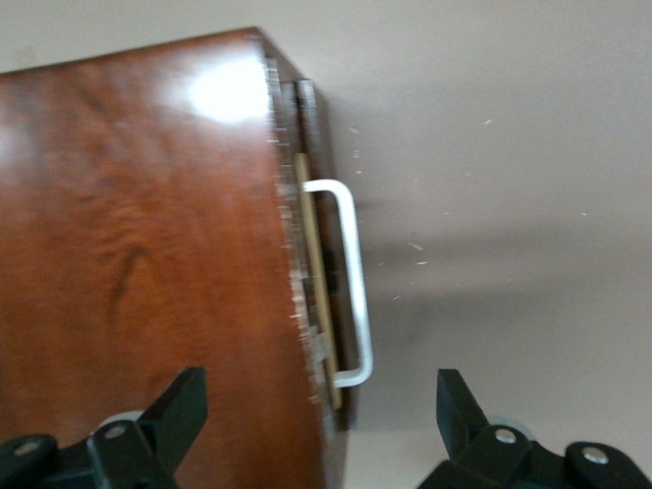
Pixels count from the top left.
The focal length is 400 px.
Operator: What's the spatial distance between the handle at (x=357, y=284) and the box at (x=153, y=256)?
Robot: 14.3 cm
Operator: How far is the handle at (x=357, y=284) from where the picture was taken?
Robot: 29.9 cm
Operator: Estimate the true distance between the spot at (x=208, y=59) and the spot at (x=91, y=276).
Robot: 15.9 cm
